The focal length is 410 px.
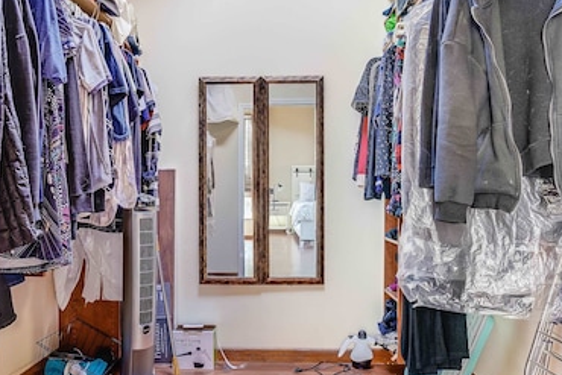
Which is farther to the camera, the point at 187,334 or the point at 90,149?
the point at 187,334

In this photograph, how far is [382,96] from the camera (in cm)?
200

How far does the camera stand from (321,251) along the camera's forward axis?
2543 mm

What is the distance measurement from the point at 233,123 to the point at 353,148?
0.77 m

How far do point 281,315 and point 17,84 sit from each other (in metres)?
1.95

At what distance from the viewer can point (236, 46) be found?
262cm

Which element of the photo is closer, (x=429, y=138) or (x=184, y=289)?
(x=429, y=138)

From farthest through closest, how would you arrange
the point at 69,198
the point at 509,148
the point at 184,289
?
the point at 184,289 → the point at 69,198 → the point at 509,148

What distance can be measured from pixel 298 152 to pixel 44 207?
5.52 feet

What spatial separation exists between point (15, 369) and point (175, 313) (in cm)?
88

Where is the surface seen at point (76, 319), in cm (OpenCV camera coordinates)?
(-121, 79, 231)

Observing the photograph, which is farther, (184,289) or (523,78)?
(184,289)

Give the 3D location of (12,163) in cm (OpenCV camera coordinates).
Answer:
(-66, -6, 97)

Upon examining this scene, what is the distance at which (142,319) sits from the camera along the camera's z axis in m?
2.00

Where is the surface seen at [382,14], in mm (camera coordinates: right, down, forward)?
(612, -1058, 2611)

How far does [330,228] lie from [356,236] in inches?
6.7

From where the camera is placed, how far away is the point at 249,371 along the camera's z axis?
233cm

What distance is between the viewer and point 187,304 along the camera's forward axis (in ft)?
8.24

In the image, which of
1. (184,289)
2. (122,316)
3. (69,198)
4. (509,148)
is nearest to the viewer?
(509,148)

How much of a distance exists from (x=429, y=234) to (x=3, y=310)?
132cm

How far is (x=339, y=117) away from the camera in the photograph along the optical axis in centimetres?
261

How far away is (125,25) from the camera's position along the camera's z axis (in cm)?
198

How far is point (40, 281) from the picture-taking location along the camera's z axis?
2114mm
